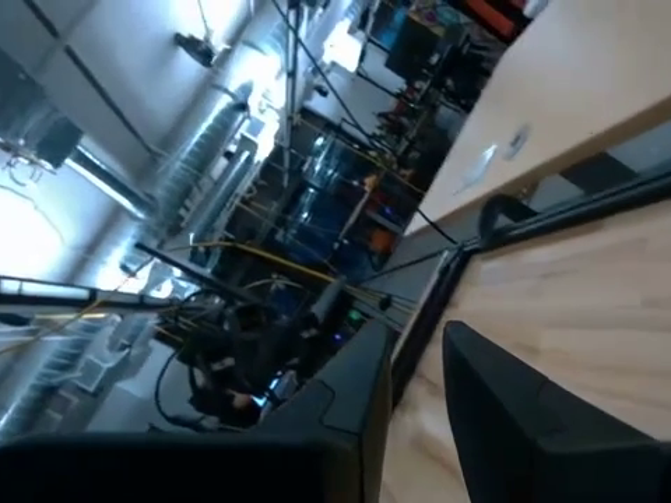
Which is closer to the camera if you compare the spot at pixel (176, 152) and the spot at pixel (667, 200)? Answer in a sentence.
Of the two, the spot at pixel (176, 152) and the spot at pixel (667, 200), the one nearest the camera is the spot at pixel (667, 200).
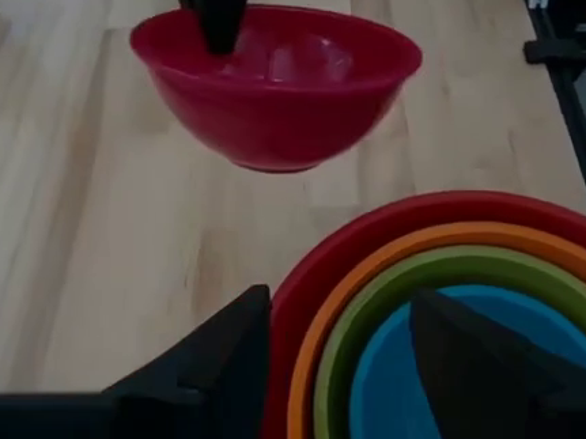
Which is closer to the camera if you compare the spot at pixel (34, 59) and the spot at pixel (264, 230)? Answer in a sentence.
Of the two, the spot at pixel (34, 59) and the spot at pixel (264, 230), the one nearest the camera is the spot at pixel (264, 230).
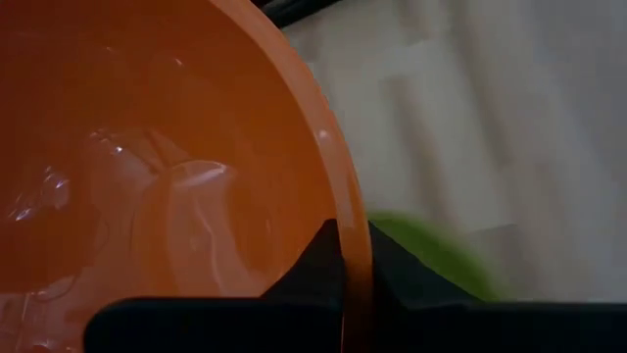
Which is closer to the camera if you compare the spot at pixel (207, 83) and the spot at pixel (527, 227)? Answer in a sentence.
Of the two, the spot at pixel (207, 83) and the spot at pixel (527, 227), the one nearest the camera is the spot at pixel (207, 83).
